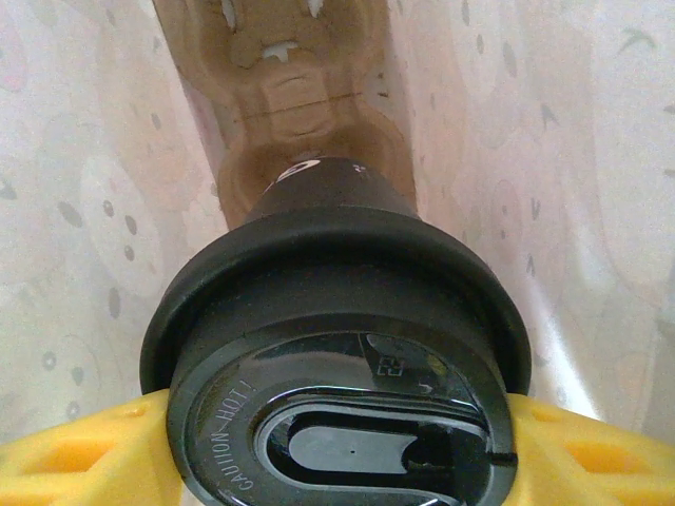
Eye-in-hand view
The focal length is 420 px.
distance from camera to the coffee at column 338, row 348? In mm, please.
roughly 71mm

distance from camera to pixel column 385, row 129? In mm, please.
roughly 232mm

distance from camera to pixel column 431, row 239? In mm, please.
roughly 77mm

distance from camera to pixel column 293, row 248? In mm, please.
roughly 77mm

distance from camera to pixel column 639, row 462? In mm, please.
roughly 67mm

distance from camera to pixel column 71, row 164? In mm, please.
roughly 116mm

